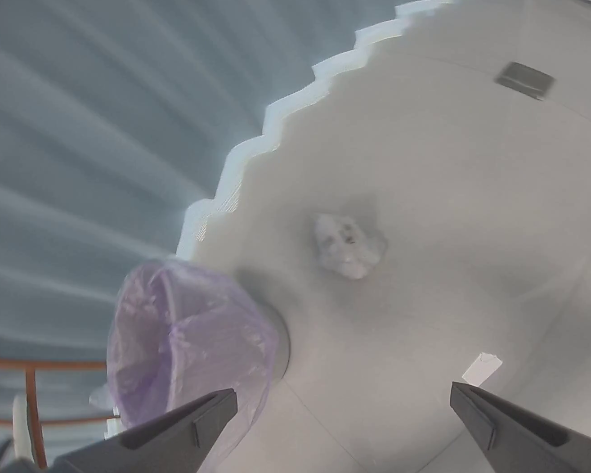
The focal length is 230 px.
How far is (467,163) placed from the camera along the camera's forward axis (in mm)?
333

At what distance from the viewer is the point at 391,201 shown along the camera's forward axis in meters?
0.390

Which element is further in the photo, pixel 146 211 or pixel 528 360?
pixel 146 211

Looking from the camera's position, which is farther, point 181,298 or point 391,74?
point 391,74

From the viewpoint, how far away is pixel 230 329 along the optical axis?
232mm

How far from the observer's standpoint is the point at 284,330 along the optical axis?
16.22 inches

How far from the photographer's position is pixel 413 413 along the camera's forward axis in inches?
9.54

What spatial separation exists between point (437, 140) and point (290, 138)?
0.368 metres

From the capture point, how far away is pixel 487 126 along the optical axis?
1.091 feet

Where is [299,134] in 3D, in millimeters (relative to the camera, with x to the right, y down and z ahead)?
(4, -267, 600)

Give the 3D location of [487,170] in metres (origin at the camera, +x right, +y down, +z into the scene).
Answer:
(0.316, -0.128, 0.308)

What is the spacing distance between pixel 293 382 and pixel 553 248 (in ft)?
1.615

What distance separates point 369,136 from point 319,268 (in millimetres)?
302

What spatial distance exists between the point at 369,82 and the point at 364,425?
757mm

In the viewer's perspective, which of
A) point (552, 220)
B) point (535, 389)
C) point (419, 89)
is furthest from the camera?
point (419, 89)

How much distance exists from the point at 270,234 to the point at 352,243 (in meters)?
0.235

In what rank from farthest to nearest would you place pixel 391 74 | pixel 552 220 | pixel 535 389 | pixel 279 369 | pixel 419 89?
pixel 391 74
pixel 419 89
pixel 279 369
pixel 552 220
pixel 535 389

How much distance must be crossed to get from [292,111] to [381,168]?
1.236ft

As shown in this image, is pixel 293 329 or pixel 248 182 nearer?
pixel 293 329

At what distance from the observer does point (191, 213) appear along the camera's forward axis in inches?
28.29

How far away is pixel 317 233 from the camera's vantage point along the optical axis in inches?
14.77

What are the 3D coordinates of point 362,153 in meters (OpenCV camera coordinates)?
(0.132, -0.177, 0.466)

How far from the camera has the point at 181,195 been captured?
0.651 m
